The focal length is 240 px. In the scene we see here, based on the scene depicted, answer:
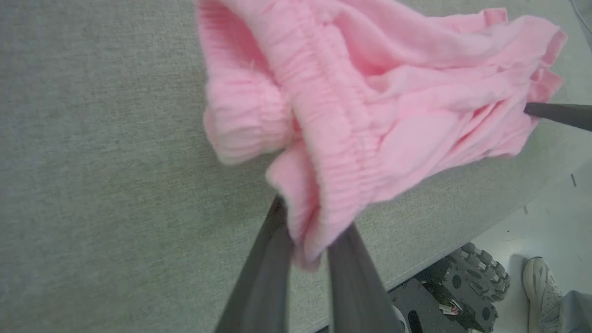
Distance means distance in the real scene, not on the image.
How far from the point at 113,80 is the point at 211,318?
138mm

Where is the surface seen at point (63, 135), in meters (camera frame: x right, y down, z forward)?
(-0.110, -0.014, 0.110)

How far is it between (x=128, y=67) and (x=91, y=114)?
30 mm

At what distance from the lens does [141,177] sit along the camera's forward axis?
121 mm

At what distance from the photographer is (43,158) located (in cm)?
10.6

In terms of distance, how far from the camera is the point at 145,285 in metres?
0.121

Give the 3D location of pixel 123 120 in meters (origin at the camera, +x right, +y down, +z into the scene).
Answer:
(-0.087, -0.023, 0.119)

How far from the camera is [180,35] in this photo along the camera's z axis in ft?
0.436

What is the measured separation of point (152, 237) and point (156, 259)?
0.038 feet

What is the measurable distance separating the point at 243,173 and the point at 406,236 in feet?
0.465

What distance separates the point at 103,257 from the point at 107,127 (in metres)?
0.063

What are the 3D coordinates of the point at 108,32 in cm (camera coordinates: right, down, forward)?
(-9.8, -7.0, 12.0)

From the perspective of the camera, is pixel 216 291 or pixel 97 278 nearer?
pixel 97 278

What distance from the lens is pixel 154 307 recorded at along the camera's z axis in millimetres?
123

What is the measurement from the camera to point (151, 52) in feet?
0.416

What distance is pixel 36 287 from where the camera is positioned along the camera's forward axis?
0.337ft

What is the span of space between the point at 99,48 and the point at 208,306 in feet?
0.486

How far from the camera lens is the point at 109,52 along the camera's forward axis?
120 millimetres

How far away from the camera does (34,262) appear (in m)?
0.102
